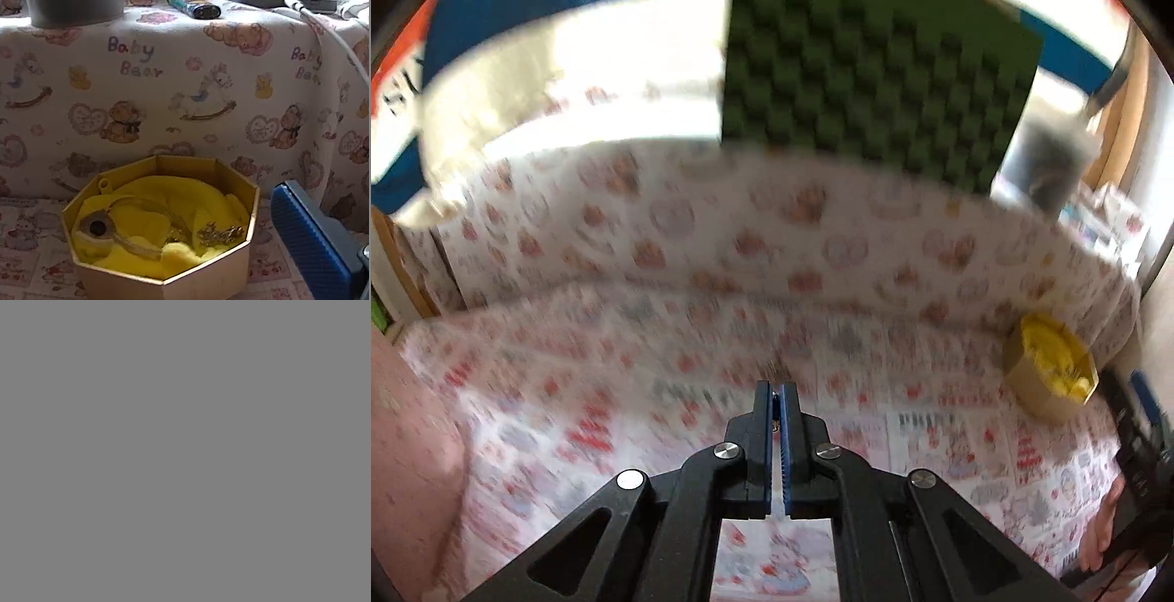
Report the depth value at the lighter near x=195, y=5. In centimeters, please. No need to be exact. 22
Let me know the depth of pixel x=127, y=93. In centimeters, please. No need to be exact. 22
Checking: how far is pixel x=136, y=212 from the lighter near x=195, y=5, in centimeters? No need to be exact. 15
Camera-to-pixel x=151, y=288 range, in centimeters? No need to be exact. 15
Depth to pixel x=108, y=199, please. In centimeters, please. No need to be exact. 23
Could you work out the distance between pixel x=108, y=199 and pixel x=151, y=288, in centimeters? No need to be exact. 9
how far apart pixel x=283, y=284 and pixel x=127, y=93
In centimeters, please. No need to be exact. 17
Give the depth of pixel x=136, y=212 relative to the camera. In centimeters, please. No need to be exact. 23
